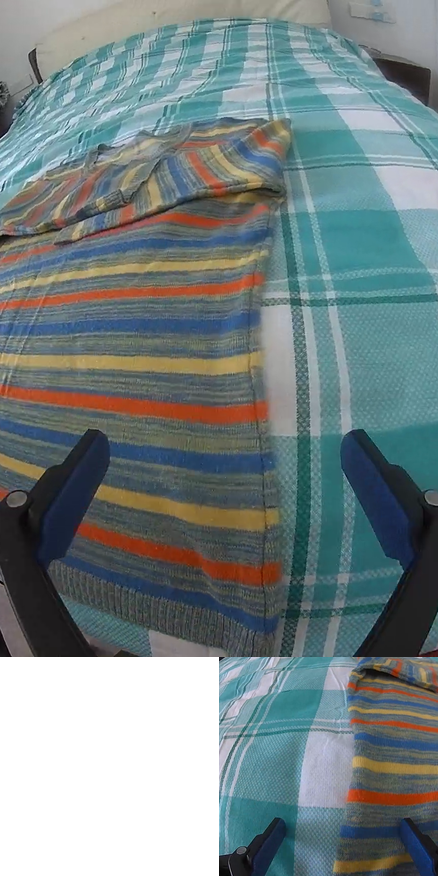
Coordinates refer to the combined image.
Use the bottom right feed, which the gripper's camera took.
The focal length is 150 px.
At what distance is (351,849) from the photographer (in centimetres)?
9.5

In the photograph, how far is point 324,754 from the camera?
0.138m

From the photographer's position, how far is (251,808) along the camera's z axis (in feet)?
0.398

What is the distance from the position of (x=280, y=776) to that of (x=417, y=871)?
14.9cm

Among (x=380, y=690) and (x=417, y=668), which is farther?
(x=417, y=668)

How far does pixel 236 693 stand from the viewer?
238 mm

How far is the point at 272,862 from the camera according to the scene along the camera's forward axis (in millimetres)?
100

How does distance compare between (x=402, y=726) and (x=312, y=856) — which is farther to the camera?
(x=402, y=726)

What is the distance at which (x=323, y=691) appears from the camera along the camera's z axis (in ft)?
0.645

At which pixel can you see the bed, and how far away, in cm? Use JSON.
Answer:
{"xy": [253, 754], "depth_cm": 15.0}

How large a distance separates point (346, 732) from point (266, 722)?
104mm

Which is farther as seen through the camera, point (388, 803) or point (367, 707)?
point (367, 707)

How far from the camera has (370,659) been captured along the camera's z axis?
7.59 inches

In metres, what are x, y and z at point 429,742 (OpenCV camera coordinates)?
(0.108, -0.028, 0.130)

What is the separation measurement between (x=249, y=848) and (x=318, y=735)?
4.81 inches

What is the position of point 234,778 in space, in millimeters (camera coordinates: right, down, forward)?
(-105, 11, 138)

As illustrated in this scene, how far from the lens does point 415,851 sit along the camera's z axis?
6.8 centimetres

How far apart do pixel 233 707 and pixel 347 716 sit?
207 mm
